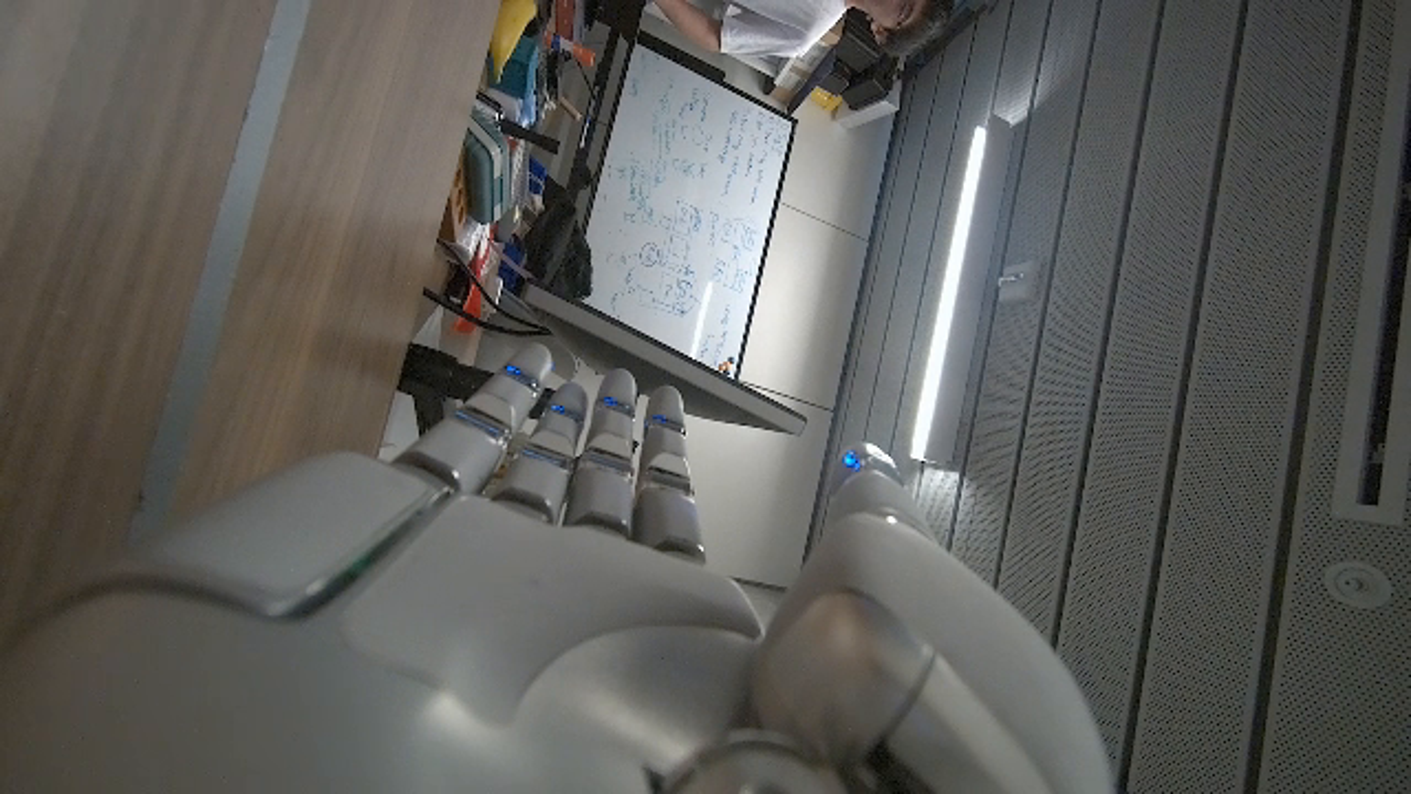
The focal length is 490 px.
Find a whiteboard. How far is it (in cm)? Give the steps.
Location: (697, 146)
Edges: (598, 188), (770, 228)
Size in the image = sqrt((770 - 598)^2 + (228 - 188)^2) = 177 px
Real size: about 75.8 cm
Distance = focal length * real size / size in the image = 490 * 75.8 / 177 = 209.8 cm
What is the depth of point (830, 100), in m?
2.467
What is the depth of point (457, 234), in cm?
59.5
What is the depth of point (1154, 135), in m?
1.412
